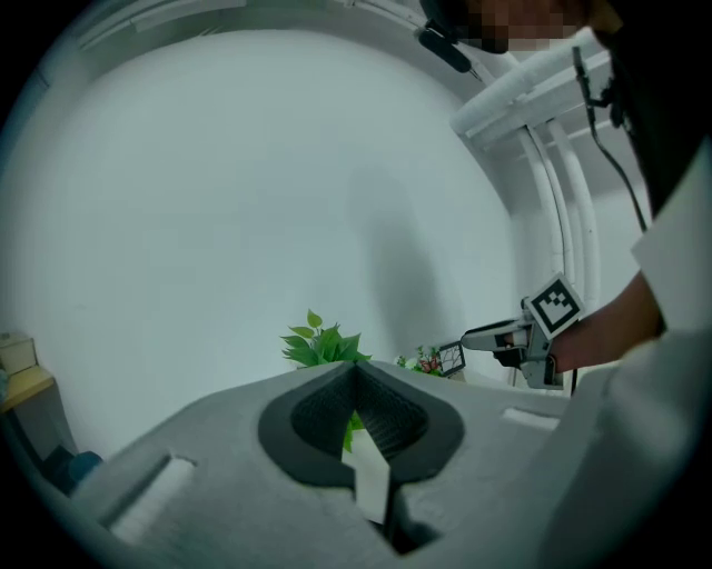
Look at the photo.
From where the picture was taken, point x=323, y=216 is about 43.5 cm away.
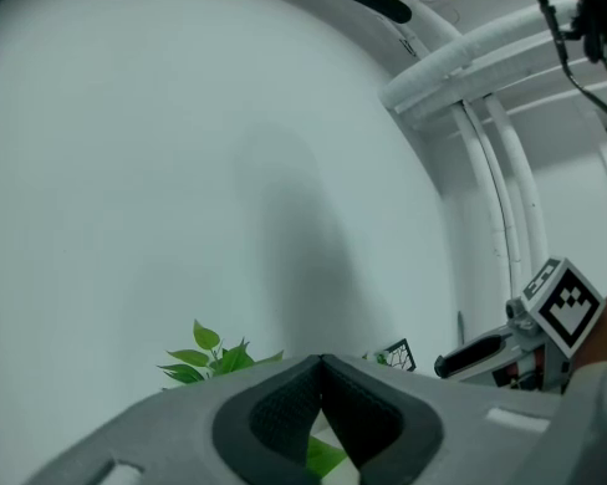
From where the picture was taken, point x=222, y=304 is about 30.2 cm away.
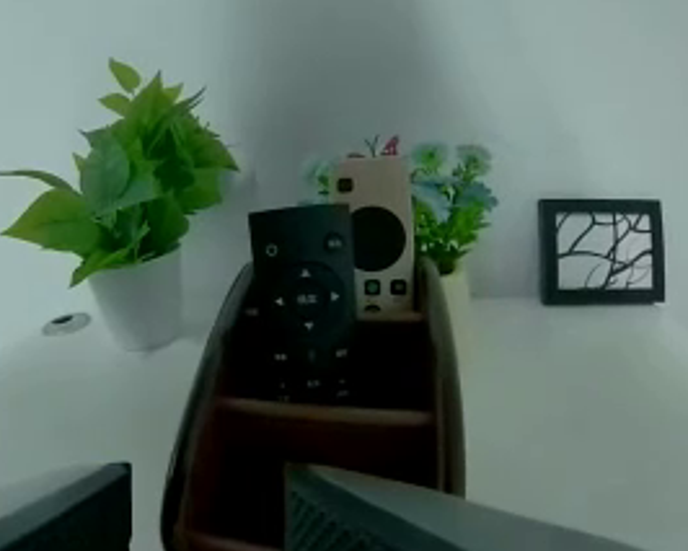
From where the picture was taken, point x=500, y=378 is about 32.3 cm away.
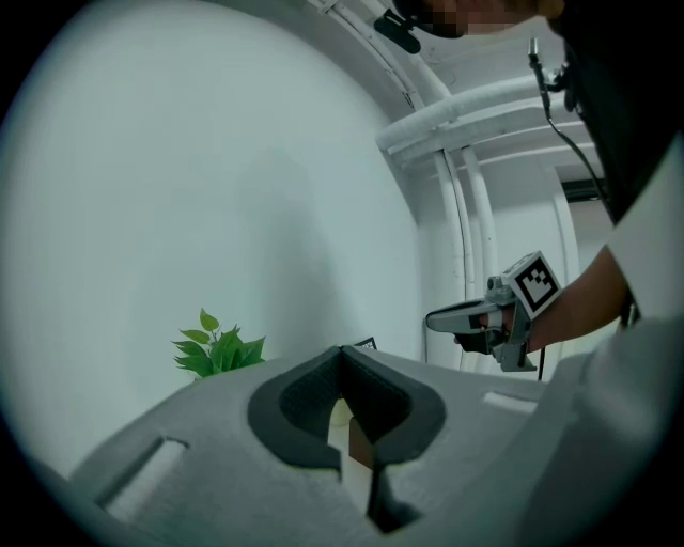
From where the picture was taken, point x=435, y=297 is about 114.1 cm away.
